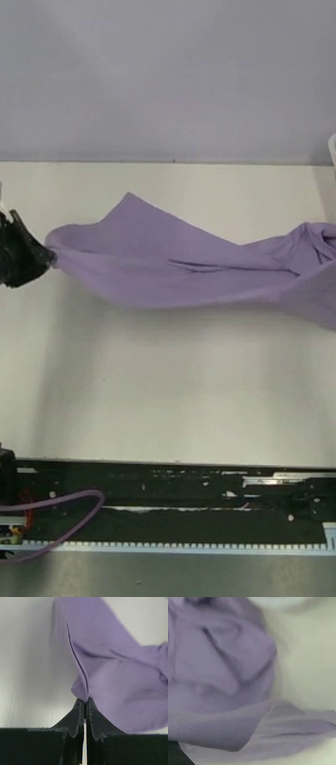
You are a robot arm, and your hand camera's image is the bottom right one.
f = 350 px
Work out how far the lavender t-shirt at x=200, y=669 is from the camera's viewpoint. Report lengths in cm. Roughly 43.0 cm from the viewpoint.
please estimate depth for point x=280, y=759
Report lengths in cm. The depth is 39.6 cm.
Please tell me the depth of point x=252, y=640 as seen from the camera. Report lengths in cm. Somewhere near 42.1 cm.
